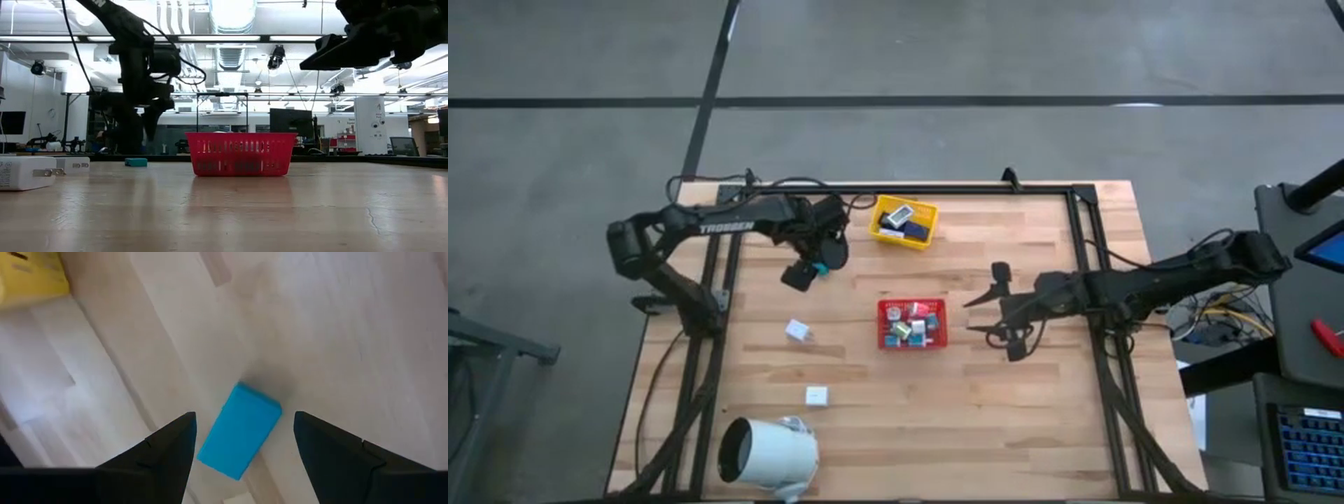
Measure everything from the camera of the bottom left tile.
[request] Which ways, and how much each, should the gripper shift so its fingertips land on the teal block near <240, 430>?
[reply] 0.1 cm left, 2.5 cm down, 3.0 cm forward
